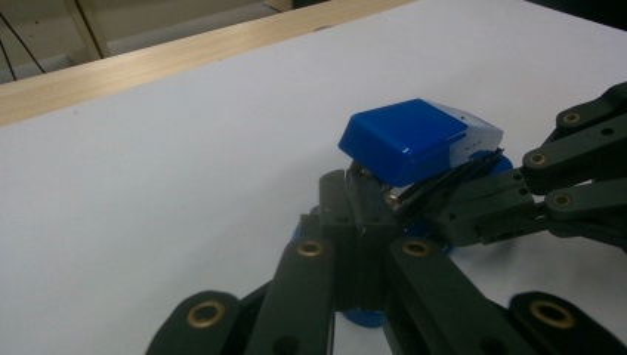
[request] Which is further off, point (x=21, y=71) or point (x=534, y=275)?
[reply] point (x=21, y=71)
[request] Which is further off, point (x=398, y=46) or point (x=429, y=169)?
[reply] point (x=398, y=46)
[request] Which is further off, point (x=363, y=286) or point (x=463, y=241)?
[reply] point (x=463, y=241)
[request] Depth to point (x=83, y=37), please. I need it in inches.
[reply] 43.1 inches
